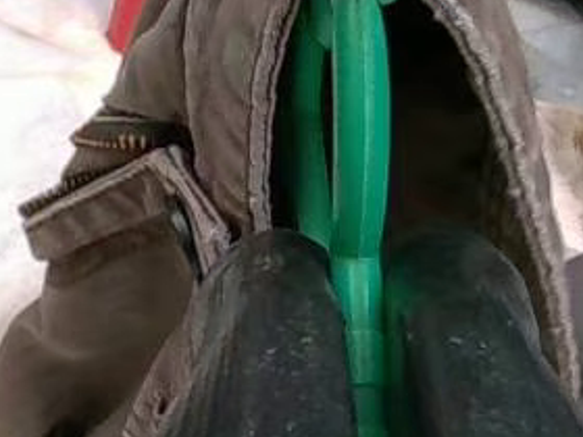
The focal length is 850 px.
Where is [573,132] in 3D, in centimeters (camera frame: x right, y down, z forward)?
(40.6, -12.5, 120.6)

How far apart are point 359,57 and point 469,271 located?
23 millimetres

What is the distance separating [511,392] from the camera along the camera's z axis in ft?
0.208

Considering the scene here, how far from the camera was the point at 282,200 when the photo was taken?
0.107 m

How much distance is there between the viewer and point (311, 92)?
10.2 cm

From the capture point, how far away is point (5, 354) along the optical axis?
324 mm

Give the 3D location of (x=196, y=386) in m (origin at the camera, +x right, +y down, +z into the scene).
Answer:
(-0.008, 0.014, 0.069)

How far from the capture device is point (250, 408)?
0.203 feet

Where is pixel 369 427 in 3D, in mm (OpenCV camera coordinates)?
(7, 18, 74)

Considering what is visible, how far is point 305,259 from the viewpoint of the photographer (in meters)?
0.083

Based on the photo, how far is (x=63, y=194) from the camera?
0.220 meters

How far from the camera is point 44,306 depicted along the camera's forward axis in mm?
285

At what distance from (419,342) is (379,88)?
2.5 cm

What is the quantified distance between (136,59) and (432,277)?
0.429 ft

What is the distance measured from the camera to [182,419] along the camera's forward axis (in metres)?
0.066
